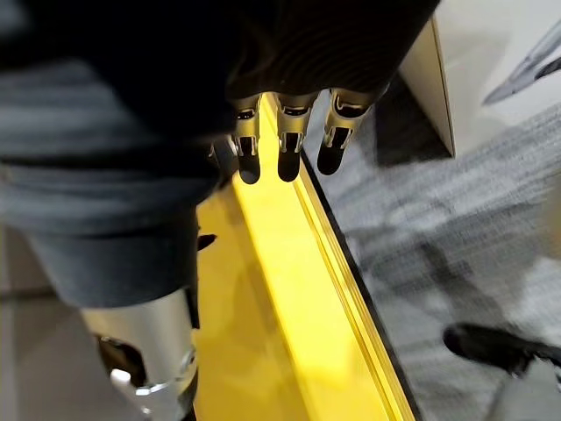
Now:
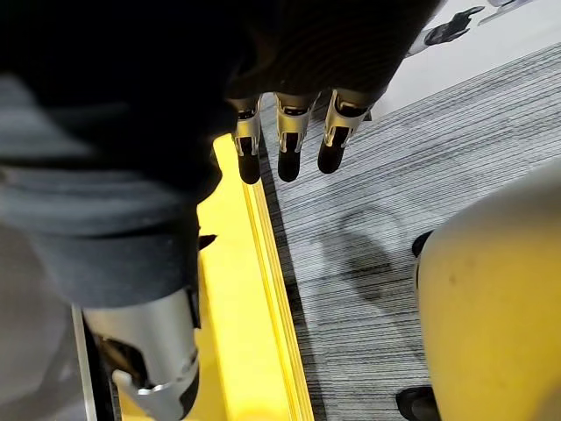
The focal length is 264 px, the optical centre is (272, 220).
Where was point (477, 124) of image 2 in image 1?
out of view
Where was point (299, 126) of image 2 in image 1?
on the gripper
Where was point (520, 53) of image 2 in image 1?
out of view
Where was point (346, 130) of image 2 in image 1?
on the gripper
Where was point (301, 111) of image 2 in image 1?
on the gripper
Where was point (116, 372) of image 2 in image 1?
on the gripper
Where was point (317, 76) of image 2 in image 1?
on the gripper
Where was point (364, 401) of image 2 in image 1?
out of view
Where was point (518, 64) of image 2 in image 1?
out of view
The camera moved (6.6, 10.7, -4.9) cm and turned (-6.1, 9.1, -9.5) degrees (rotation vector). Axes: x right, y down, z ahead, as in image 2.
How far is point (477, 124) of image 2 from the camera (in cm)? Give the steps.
In image 1: out of view, so can't triangulate
Depth ~ 47.2 cm
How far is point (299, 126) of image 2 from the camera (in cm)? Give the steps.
In image 1: it moves with the camera, so can't triangulate
Depth ~ 14.9 cm
